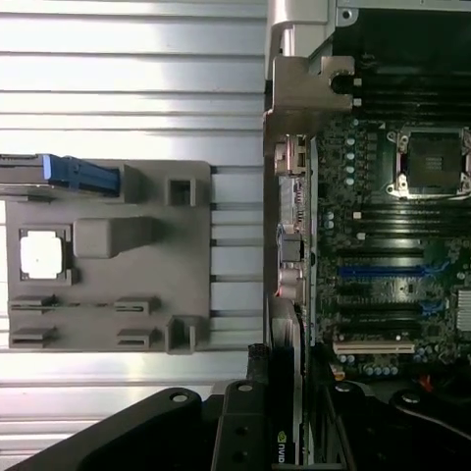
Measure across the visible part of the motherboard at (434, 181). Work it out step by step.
Actual size ≈ 30.4 cm
Opposite edges: (426, 364), (440, 79)
Size in pixels = sqrt((440 - 426)^2 + (364 - 79)^2) = 285 px
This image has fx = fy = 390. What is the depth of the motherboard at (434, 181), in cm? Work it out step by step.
Depth = focal length * actual size / size in pixels = 390 * 30.4 / 285 = 41.6 cm
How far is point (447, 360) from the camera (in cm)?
41.8
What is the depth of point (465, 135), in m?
0.406
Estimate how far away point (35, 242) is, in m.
0.399
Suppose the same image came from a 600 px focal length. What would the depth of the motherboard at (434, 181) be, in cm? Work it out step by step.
Depth = focal length * actual size / size in pixels = 600 * 30.4 / 285 = 64.0 cm
